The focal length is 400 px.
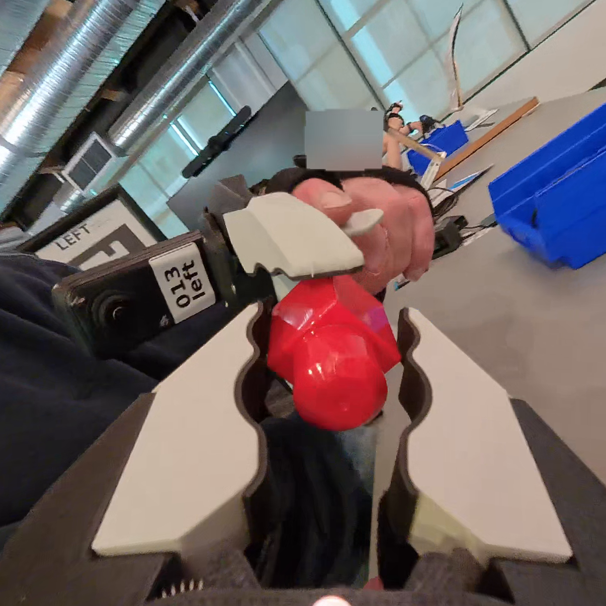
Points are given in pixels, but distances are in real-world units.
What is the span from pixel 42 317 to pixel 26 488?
5.45 inches

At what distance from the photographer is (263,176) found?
157.41 inches

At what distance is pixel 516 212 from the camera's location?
1.981 feet

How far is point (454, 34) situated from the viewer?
6.976 ft

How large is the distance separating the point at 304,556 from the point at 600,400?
0.271 meters

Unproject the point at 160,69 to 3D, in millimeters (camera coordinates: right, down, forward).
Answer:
(-1428, -2357, 4556)

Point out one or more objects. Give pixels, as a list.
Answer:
- smaller blue bin [442,140]

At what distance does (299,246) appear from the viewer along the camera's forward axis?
0.128 meters

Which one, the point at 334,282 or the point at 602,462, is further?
the point at 602,462

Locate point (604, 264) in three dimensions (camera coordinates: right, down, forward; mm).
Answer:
(327, -40, 417)

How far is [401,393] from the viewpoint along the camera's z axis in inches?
4.23

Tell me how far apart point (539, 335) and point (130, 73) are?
18.178ft

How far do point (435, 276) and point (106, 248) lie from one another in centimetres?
68.4

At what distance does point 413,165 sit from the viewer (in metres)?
2.151

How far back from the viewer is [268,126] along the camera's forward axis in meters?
3.852

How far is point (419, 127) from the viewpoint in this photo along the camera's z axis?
2.518m

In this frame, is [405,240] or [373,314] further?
[405,240]
